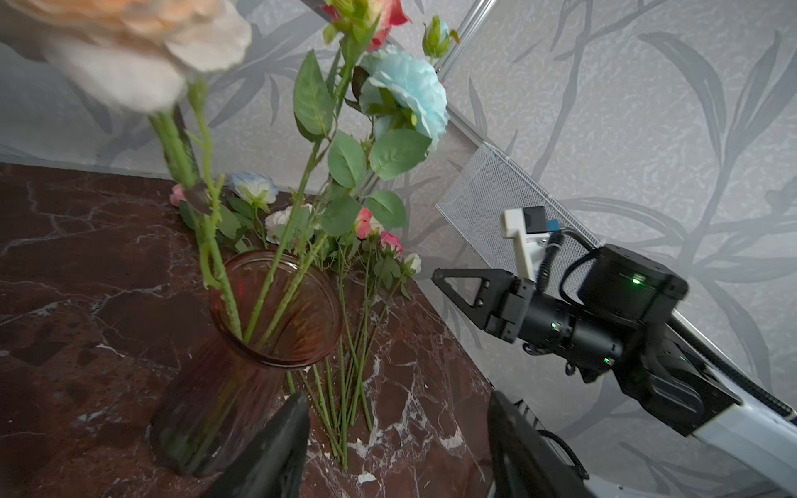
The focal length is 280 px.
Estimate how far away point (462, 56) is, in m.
0.744
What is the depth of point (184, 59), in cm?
8.1
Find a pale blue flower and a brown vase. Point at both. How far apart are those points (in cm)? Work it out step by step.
Pale blue flower: at (399, 73), depth: about 20.8 cm
Brown vase: at (220, 403), depth: about 22.6 cm
Offset in the image plane: about 28.1 cm
Depth offset = 22.6 - 20.8 = 1.8 cm
Distance = sqrt(offset in the image plane^2 + depth offset^2) = sqrt(28.1^2 + 1.8^2) = 28.2 cm
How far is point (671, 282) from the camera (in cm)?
25.7
